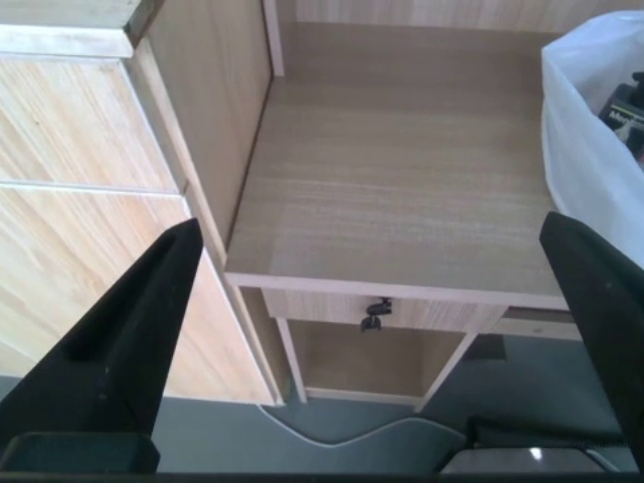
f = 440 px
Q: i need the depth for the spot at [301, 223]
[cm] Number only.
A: 48.0
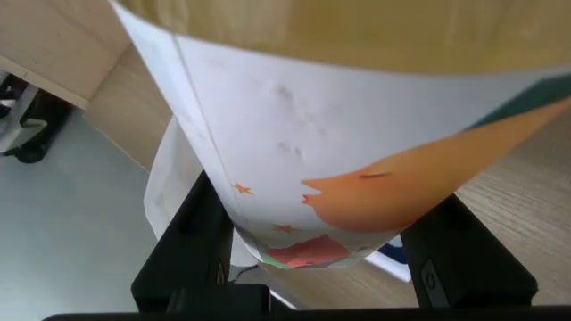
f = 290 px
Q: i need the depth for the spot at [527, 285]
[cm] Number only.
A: 6.7
